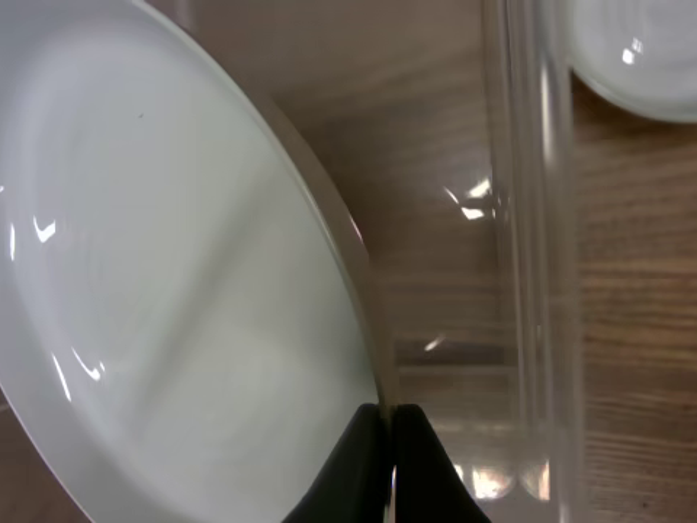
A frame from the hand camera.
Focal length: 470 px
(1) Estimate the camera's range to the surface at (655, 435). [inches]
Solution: Approx. 8.9 inches
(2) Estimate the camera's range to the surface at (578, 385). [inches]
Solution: Approx. 9.3 inches
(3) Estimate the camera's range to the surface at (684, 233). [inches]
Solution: Approx. 8.4 inches
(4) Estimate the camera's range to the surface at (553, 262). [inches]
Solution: Approx. 9.2 inches
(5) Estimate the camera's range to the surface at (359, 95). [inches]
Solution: Approx. 10.2 inches
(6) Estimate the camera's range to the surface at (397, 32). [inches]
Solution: Approx. 9.8 inches
